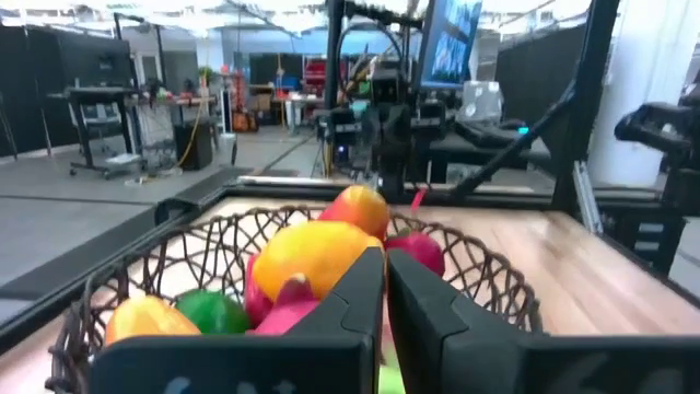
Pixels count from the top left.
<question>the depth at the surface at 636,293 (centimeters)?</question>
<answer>44.1 centimeters</answer>
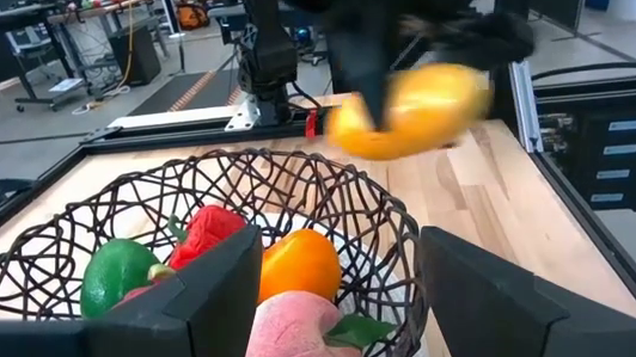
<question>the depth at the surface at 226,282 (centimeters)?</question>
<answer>7.4 centimeters</answer>
